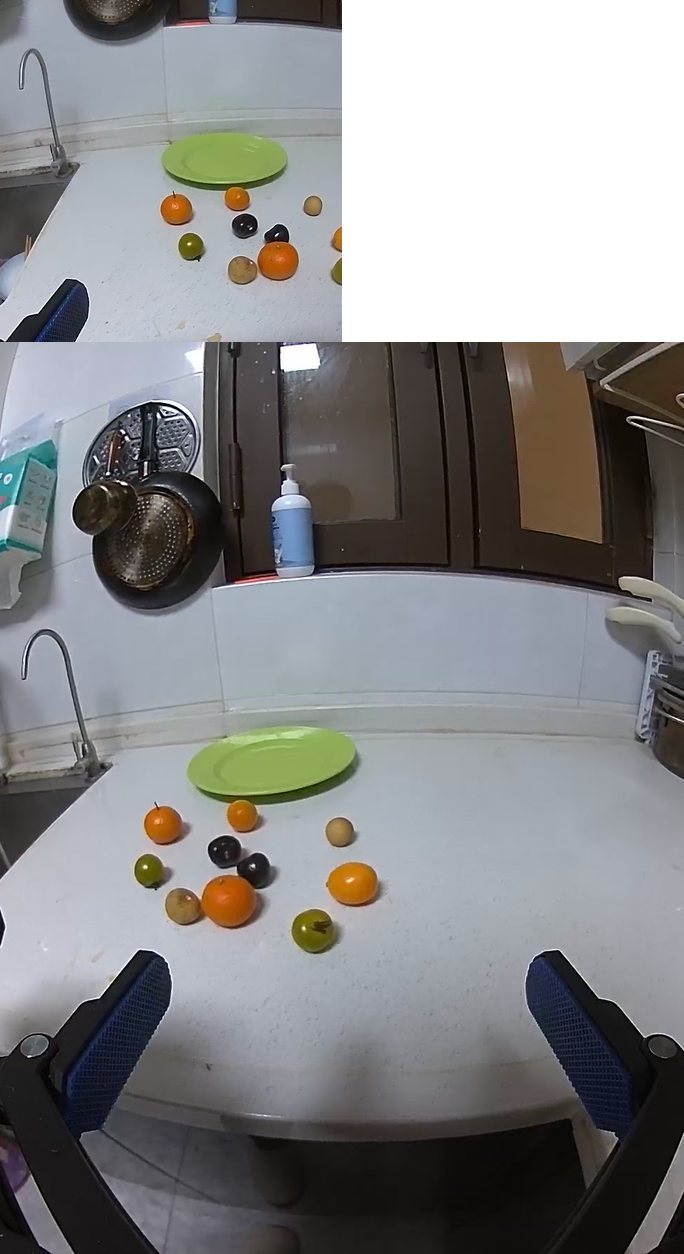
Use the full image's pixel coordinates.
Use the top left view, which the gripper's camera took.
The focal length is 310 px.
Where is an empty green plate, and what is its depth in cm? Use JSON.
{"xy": [225, 158], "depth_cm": 56.0}
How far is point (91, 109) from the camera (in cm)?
60.8
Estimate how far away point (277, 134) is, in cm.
67.0
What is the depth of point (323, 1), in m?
0.597
